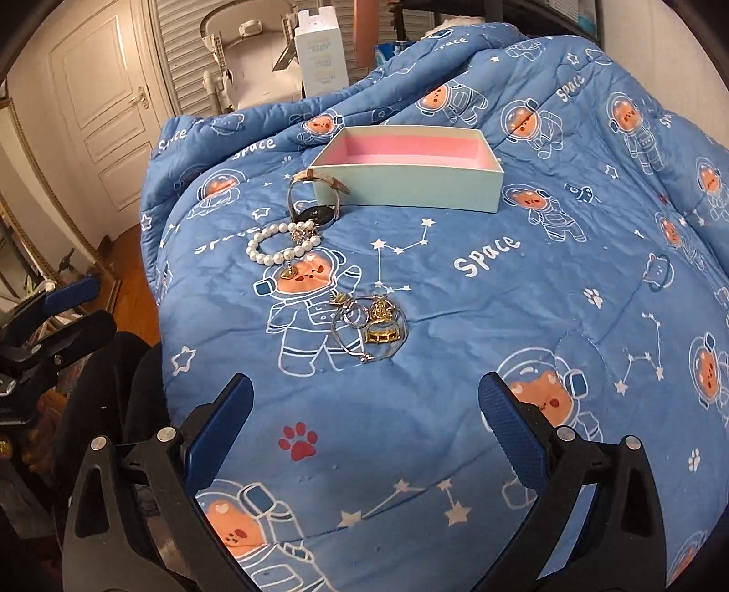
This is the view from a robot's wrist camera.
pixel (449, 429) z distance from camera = 13.6 centimeters
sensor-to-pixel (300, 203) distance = 30.8 centimeters
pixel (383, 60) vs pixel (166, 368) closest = pixel (166, 368)
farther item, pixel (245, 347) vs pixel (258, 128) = pixel (258, 128)
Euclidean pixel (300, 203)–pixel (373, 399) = 24.2 centimeters
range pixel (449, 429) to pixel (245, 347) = 13.8 centimeters
